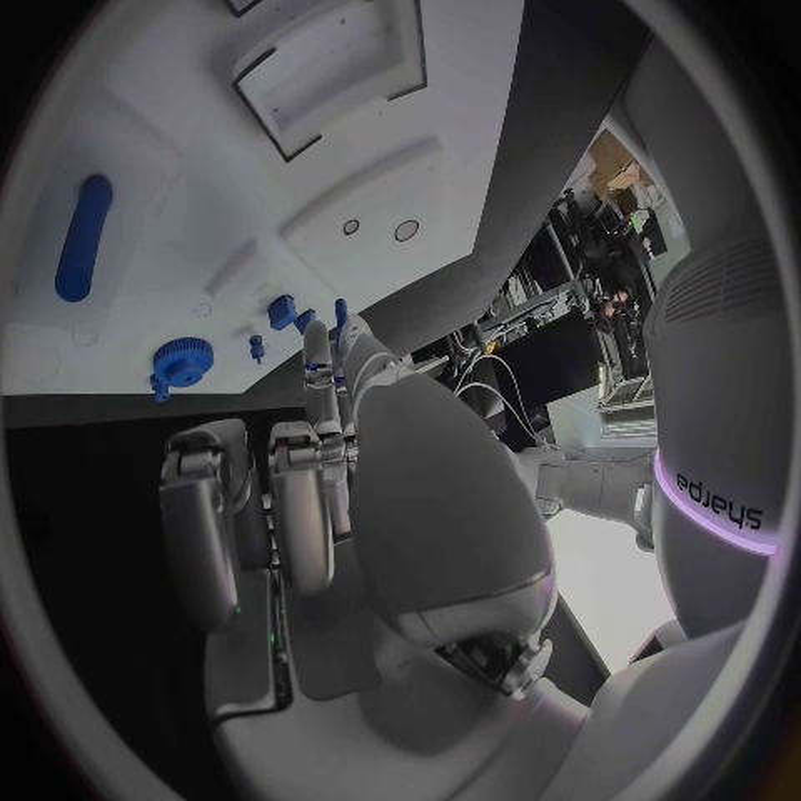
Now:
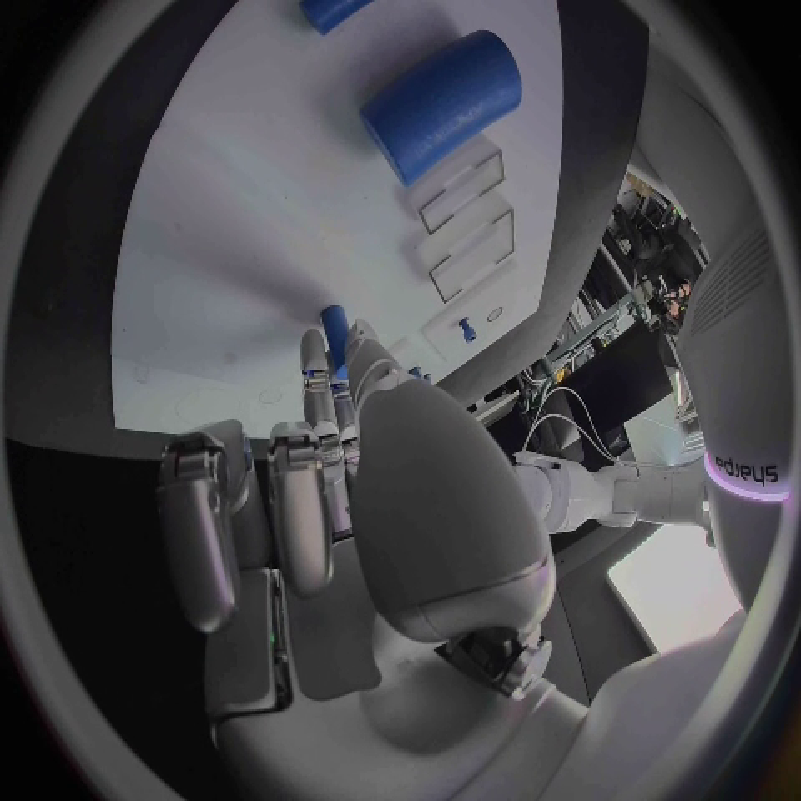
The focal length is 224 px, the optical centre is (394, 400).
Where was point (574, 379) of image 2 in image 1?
[504, 352]
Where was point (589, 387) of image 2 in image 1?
[518, 363]
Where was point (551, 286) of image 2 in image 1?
[493, 226]
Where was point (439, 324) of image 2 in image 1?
[314, 229]
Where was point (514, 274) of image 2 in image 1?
[440, 175]
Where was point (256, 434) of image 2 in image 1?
[98, 388]
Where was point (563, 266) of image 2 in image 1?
[511, 202]
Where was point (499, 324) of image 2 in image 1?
[417, 256]
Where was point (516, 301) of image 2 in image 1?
[442, 226]
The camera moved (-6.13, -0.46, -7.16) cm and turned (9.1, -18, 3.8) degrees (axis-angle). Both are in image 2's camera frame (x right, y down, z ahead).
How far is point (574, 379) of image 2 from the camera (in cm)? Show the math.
In image 1: (504, 352)
Lens distortion: too large to triangulate
Depth ≈ 111.4 cm
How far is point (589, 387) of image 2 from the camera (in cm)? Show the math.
In image 1: (518, 363)
Lens distortion: too large to triangulate
Depth ≈ 103.3 cm
